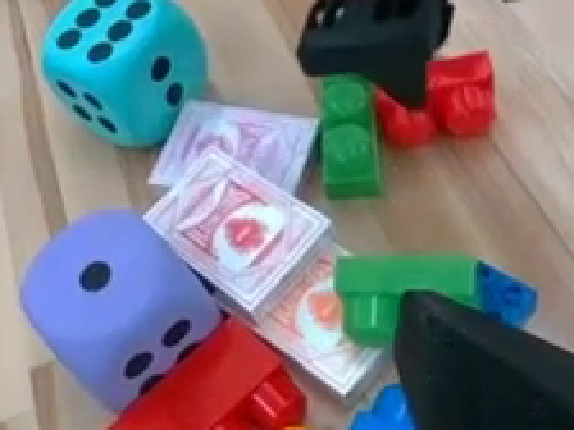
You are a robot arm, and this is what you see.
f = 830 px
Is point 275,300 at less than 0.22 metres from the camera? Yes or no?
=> No
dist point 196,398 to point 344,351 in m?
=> 0.078
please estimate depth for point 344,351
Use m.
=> 0.438
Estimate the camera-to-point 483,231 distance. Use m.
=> 0.478
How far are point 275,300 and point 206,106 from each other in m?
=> 0.150
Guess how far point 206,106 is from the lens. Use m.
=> 0.536
